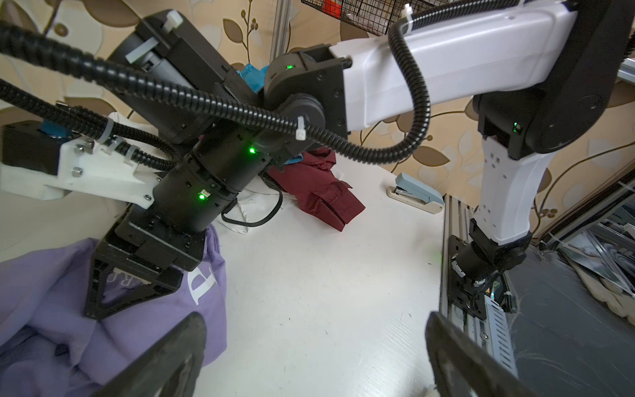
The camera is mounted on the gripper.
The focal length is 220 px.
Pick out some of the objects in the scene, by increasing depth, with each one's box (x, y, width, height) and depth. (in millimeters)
1. dark red cloth: [268, 148, 97, 83], 457 mm
2. blue stapler: [387, 173, 57, 41], 597 mm

